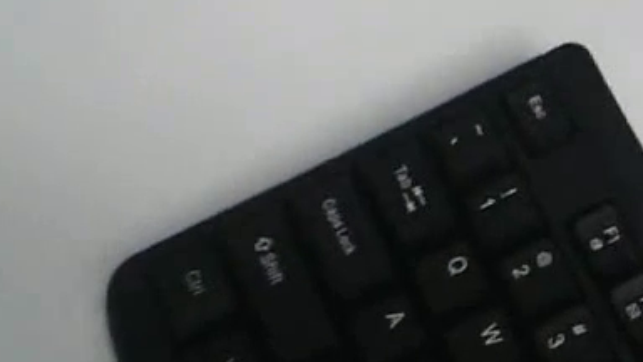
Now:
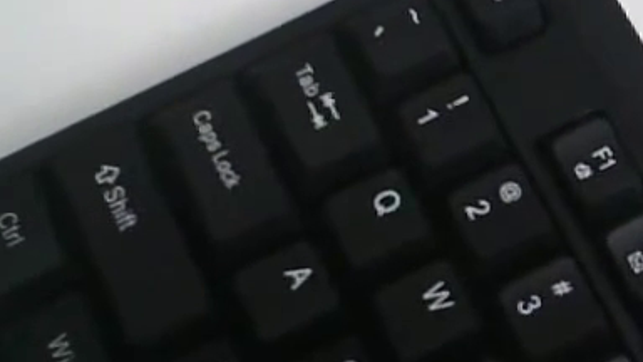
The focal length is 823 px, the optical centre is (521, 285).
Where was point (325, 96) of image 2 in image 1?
[416, 188]
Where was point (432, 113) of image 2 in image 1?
[491, 200]
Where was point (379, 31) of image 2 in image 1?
[454, 140]
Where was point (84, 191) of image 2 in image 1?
[247, 256]
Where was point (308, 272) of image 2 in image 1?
[402, 315]
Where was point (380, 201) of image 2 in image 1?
[453, 265]
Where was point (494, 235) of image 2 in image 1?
[532, 289]
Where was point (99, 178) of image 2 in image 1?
[257, 247]
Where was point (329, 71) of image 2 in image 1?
[418, 169]
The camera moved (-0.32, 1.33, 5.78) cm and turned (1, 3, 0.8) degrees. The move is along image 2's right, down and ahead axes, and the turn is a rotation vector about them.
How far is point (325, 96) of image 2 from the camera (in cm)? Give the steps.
Match in image 1: (416, 188)
Lens distortion: small
Corrected for the turn = (416, 188) rotated by (-1, -3, -0.8) degrees = (371, 204)
Parallax in y = 204 - 96 = 108 px
Pixels from centre = 204 - 285 = -81 px
Depth = (focal length * move down - pixels from centre * move ahead) / parallax = (823 * 1.33 - (-81) * 5.78) / 108 = (1094.59 - (-468.18)) / 108 = 1562.77 / 108 = 14.5 cm
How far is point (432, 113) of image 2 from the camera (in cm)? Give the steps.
Match in image 1: (491, 200)
Lens distortion: small
Corrected for the turn = (491, 200) rotated by (-1, -3, -0.8) degrees = (447, 215)
Parallax in y = 215 - 113 = 102 px
Pixels from centre = 215 - 285 = -70 px
Depth = (focal length * move down - pixels from centre * move ahead) / parallax = (823 * 1.33 - (-70) * 5.78) / 102 = (1094.59 - (-404.6)) / 102 = 1499.19 / 102 = 14.7 cm
